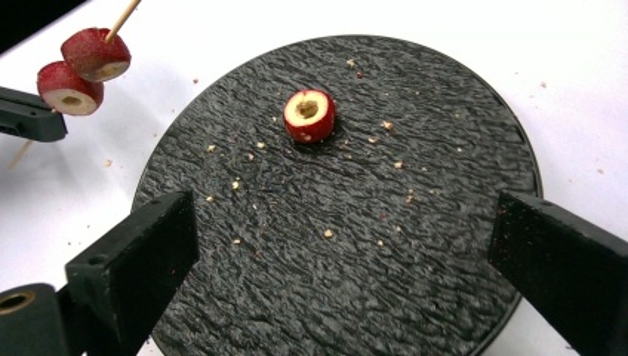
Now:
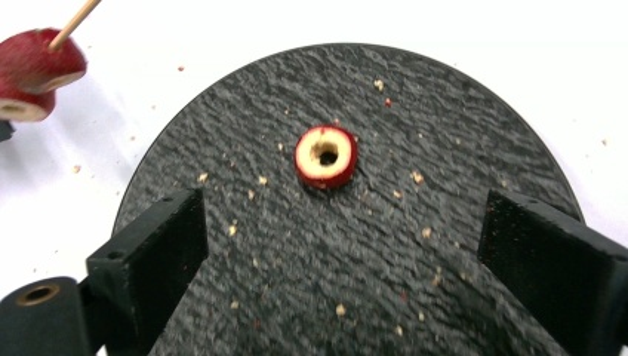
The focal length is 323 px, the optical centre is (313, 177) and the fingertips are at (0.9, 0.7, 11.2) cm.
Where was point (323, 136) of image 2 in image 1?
[305, 97]
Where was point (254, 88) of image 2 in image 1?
[252, 78]
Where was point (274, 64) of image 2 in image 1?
[267, 59]
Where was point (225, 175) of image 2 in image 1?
[230, 145]
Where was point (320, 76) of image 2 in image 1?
[304, 64]
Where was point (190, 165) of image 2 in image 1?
[200, 140]
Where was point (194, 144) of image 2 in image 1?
[203, 124]
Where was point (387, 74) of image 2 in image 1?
[356, 55]
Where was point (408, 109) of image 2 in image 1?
[375, 77]
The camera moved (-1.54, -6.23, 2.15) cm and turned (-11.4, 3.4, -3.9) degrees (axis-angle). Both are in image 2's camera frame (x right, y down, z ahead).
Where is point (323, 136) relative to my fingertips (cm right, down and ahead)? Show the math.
Match in image 1: (305, 97)
Lens distortion: small
Corrected for the turn = (305, 97) rotated by (11.4, -3.4, 3.9) degrees = (293, 23)
Parallax in y = 23 - 136 = -113 px
Pixels from centre = 23 - 177 = -154 px
Depth = (focal length * move down - pixels from centre * move ahead) / parallax = (323 * (-6.23) - (-154) * 2.15) / (-113) = (-2012.29 - (-331.1)) / (-113) = -1681.19 / (-113) = 14.9 cm
Right of the camera = (x - centre x) * depth / focal length = (323 - 313) * 14.9 / 323 = 0.5 cm
Down from the camera = (y - centre y) * depth / focal length = (136 - 177) * 14.9 / 323 = -1.9 cm
From the fingertips = (right, down, depth) - fingertips = (0.5, -1.9, 14.9) - (0.9, 0.7, 11.2) = (-0.4, -2.6, 3.7) cm
Between the fingers? no
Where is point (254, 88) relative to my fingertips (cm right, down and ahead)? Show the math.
Match in image 1: (252, 78)
Lens distortion: small
Corrected for the turn = (252, 78) rotated by (11.4, -3.4, 3.9) degrees = (235, -5)
Parallax in y = -5 - 88 = -93 px
Pixels from centre = -5 - 177 = -182 px
Depth = (focal length * move down - pixels from centre * move ahead) / parallax = (323 * (-6.23) - (-182) * 2.15) / (-93) = (-2012.29 - (-391.3)) / (-93) = -1620.99 / (-93) = 17.4 cm
Right of the camera = (x - centre x) * depth / focal length = (254 - 313) * 17.4 / 323 = -3.2 cm
Down from the camera = (y - centre y) * depth / focal length = (88 - 177) * 17.4 / 323 = -4.8 cm
From the fingertips = (right, down, depth) - fingertips = (-3.2, -4.8, 17.4) - (0.9, 0.7, 11.2) = (-4.1, -5.5, 6.2) cm
Between the fingers? no
